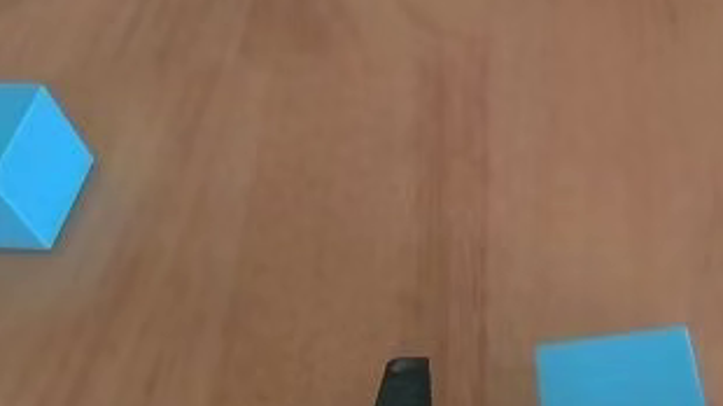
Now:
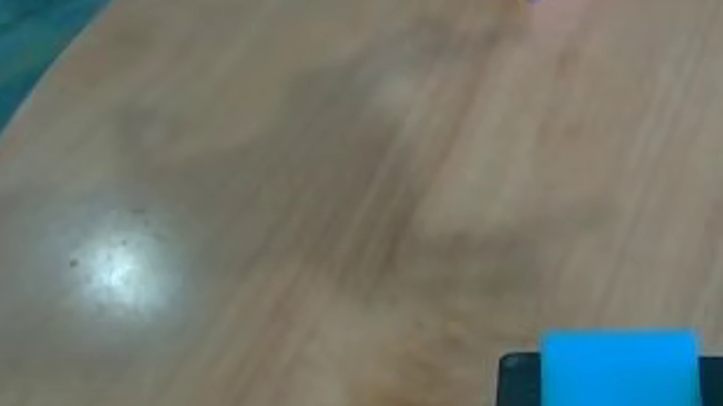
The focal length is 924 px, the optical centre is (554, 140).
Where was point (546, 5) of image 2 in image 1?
out of view
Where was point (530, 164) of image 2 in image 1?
out of view
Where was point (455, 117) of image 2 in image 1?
out of view
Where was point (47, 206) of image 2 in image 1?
out of view
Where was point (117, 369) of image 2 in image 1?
out of view
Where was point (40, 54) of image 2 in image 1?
out of view
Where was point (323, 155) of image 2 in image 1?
out of view
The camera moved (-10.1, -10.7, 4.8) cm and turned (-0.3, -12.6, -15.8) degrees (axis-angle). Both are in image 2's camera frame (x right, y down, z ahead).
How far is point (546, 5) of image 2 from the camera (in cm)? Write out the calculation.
In image 1: out of view, so can't triangulate
Depth by eye ~ 33.9 cm
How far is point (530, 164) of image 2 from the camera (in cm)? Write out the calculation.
In image 1: out of view, so can't triangulate
Depth by eye ~ 29.1 cm
